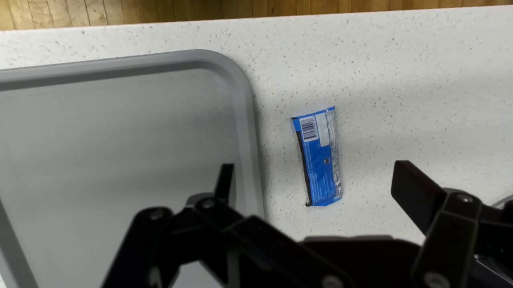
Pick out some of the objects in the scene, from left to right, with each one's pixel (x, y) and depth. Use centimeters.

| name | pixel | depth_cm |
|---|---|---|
| gray plastic tray | [85, 147] | 32.0 |
| round metal object | [158, 213] | 10.6 |
| round metal object | [208, 203] | 11.1 |
| blue snack bar package | [316, 135] | 35.5 |

